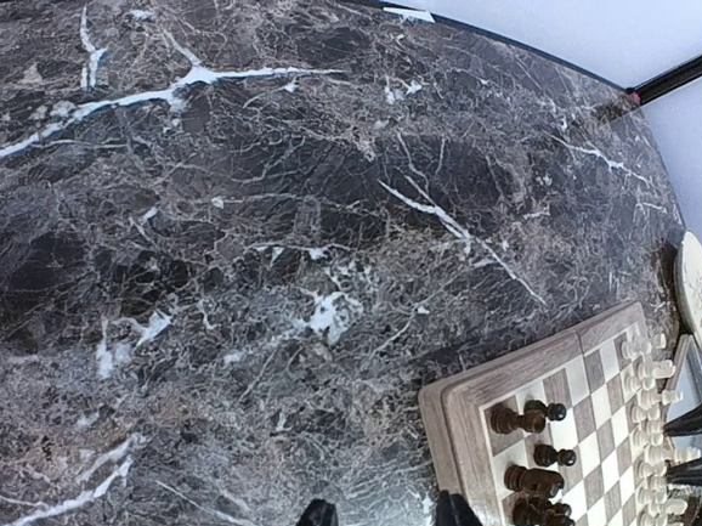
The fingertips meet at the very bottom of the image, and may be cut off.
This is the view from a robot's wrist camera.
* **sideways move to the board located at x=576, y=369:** 15 centimeters to the right.
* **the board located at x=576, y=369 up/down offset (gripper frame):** 8 centimeters down.
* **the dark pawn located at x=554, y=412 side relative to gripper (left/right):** Right.
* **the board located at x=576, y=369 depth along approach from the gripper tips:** 18 centimeters.
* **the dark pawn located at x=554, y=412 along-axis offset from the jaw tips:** 12 centimeters.
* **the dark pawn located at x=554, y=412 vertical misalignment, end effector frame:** 8 centimeters down.
